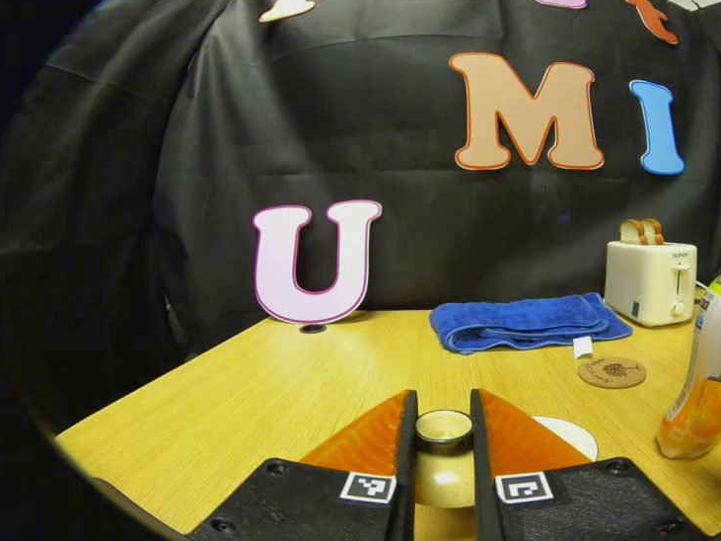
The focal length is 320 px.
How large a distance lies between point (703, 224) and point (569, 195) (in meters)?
0.43

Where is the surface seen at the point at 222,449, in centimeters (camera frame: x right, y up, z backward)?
(-14.4, -18.7, -23.3)

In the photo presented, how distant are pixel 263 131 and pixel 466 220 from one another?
0.55 metres

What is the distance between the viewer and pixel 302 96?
2.158 ft

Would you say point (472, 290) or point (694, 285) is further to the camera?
point (472, 290)

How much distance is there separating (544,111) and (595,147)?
0.500 feet

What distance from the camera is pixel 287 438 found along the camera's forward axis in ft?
0.86

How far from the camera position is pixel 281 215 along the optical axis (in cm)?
73.6

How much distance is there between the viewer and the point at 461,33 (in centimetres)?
52.7

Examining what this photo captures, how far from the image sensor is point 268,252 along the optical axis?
0.73 m

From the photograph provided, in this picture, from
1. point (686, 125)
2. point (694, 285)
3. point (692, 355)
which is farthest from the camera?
point (686, 125)

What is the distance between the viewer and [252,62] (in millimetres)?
663

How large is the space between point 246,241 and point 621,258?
838 millimetres

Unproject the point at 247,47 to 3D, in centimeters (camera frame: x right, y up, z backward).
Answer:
(-38.6, 68.4, -64.6)

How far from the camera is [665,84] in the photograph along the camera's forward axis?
38.1 centimetres

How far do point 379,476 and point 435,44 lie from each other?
32.60 inches

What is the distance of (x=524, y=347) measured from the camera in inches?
16.36

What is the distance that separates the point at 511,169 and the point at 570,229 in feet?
0.68

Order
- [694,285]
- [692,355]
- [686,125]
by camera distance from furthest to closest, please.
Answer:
[686,125] > [694,285] > [692,355]

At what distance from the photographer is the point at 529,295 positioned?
2.082 ft

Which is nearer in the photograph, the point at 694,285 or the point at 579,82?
the point at 694,285

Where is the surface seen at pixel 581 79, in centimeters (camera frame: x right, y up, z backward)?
(47.5, 51.2, -46.7)

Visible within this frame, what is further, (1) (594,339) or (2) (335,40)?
(2) (335,40)
